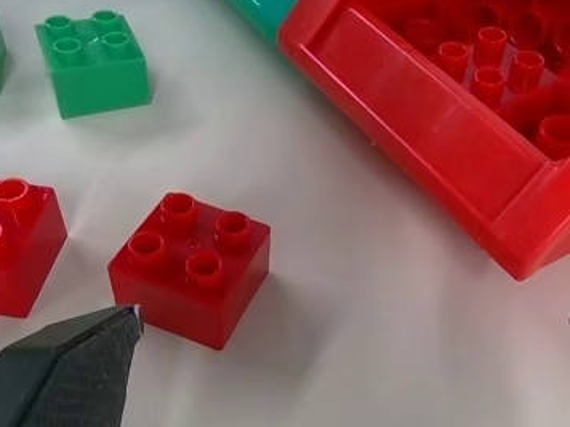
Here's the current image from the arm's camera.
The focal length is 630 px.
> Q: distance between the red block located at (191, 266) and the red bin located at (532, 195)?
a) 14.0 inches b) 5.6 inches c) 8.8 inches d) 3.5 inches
d)
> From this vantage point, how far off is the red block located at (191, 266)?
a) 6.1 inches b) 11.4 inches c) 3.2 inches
a)
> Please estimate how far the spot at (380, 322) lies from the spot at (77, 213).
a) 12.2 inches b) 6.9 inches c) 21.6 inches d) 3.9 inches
d)
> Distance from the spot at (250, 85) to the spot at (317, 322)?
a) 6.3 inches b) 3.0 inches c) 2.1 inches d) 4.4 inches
d)
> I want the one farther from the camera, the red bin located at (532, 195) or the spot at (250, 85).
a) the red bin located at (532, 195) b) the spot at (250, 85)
b)
